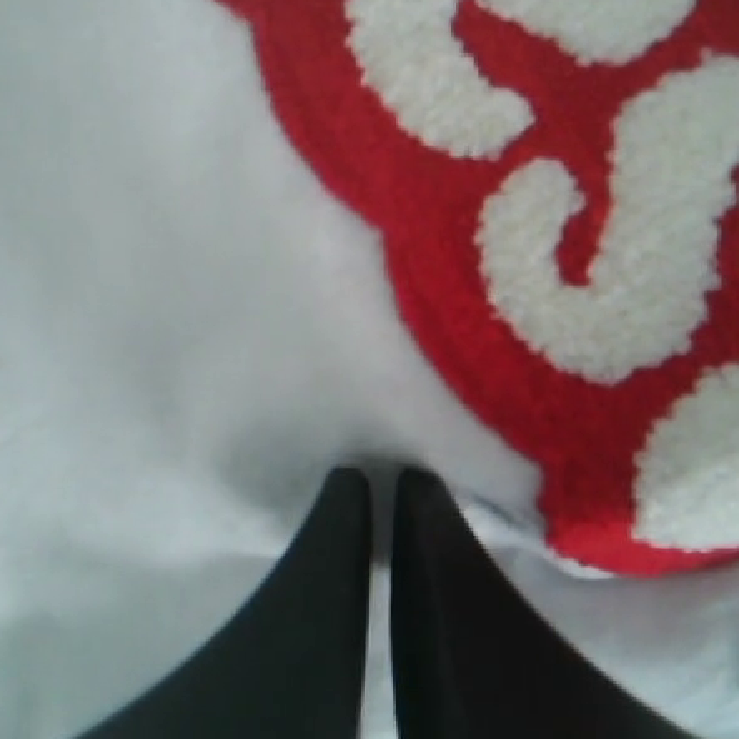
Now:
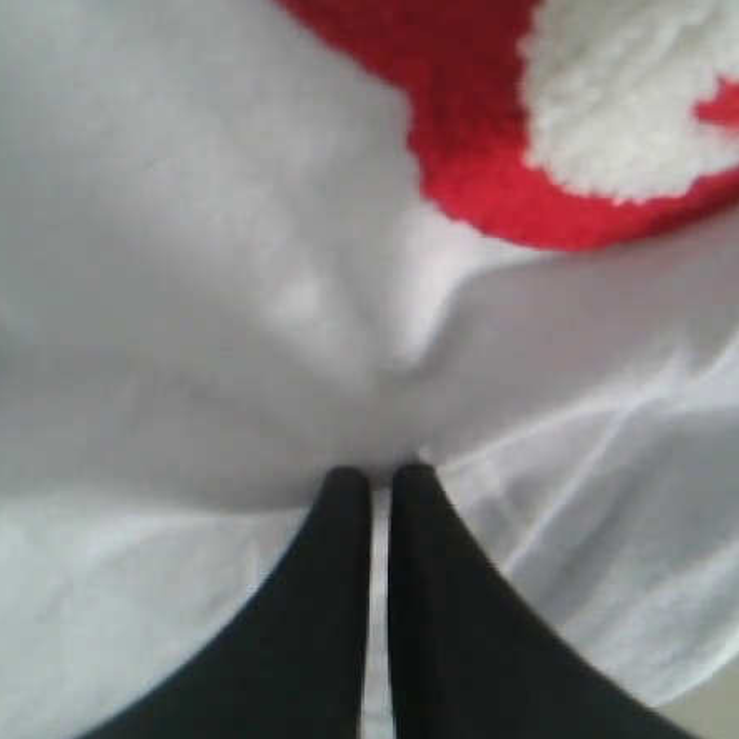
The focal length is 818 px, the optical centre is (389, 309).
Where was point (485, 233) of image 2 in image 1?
[582, 564]
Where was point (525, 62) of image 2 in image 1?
[638, 470]
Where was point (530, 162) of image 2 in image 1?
[635, 535]
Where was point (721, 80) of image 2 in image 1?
out of view
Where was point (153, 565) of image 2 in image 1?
out of view
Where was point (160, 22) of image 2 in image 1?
[360, 393]
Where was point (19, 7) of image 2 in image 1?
[265, 378]
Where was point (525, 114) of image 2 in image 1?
[635, 505]
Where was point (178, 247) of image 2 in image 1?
hidden
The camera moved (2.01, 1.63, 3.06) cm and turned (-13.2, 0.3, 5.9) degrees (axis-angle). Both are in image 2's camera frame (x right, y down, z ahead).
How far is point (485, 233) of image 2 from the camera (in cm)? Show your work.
In image 1: (582, 564)
Lens distortion: small
Corrected for the turn = (582, 564) rotated by (13.2, -0.3, -5.9) degrees = (584, 348)
Shift in y = 348 - 233 = 115 px
Pixels from centre = 348 - 309 = 39 px
Depth = (focal length * move down - pixels from centre * move ahead) / shift = (818 * 1.63 - 39 * 3.06) / 115 = (1333.34 - 119.34) / 115 = 1214 / 115 = 10.6 cm
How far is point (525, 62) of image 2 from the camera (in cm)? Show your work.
In image 1: (638, 470)
Lens distortion: small
Corrected for the turn = (638, 470) rotated by (13.2, -0.3, -5.9) degrees = (635, 254)
Shift in y = 254 - 62 = 192 px
Pixels from centre = 254 - 309 = -55 px
Depth = (focal length * move down - pixels from centre * move ahead) / shift = (818 * 1.63 - (-55) * 3.06) / 192 = (1333.34 - (-168.3)) / 192 = 1501.64 / 192 = 7.8 cm
